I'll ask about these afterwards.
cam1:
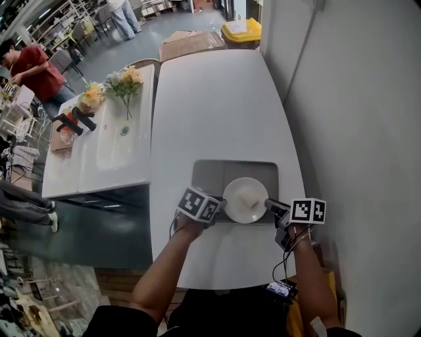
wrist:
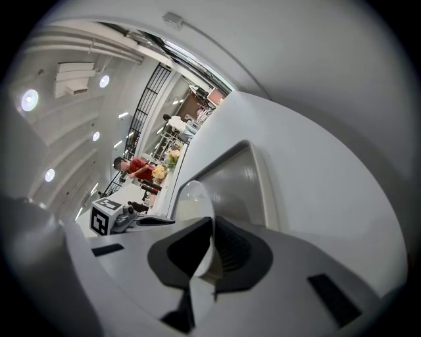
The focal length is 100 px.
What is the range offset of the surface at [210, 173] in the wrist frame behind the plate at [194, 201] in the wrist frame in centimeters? 10.4 cm
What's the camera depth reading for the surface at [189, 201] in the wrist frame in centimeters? 15.6 cm
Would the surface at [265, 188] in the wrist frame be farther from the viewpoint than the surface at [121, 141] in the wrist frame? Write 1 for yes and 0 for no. 0
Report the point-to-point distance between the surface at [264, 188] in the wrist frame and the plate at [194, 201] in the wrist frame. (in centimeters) 10.3 cm
